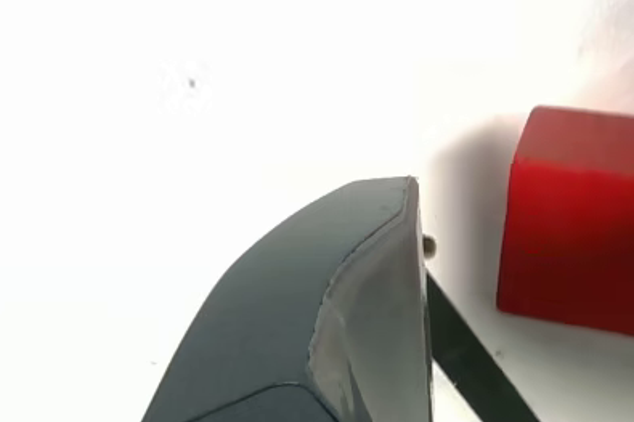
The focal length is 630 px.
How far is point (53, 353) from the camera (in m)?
0.284
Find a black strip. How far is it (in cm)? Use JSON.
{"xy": [477, 377], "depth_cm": 21.6}
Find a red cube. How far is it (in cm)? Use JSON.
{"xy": [605, 188], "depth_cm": 12.9}
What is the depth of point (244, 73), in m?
0.186
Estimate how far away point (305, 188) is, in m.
0.199
